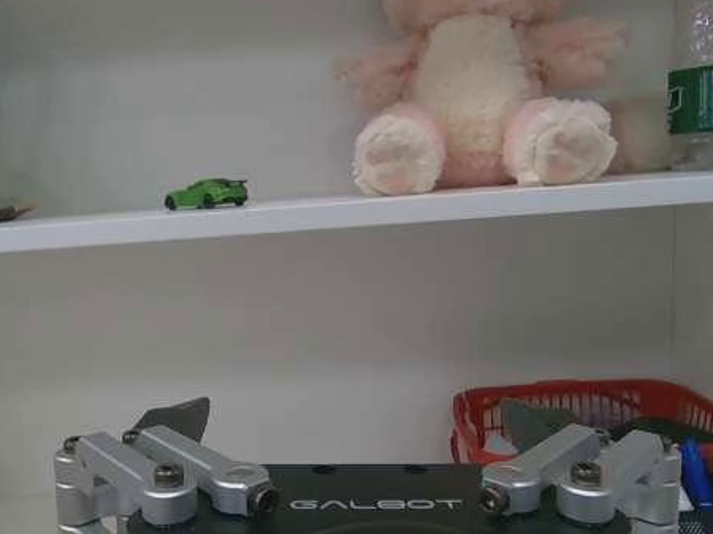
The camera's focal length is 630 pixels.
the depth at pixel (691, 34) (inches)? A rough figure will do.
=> About 21 in from the camera.
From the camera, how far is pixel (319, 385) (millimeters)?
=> About 723 mm.
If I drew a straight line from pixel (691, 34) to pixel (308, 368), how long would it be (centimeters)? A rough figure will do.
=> Straight line: 50 cm.
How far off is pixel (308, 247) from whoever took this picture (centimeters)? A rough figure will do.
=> I'd say 70 cm.
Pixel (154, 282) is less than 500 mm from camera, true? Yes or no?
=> no
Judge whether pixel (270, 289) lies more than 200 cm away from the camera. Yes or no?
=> no
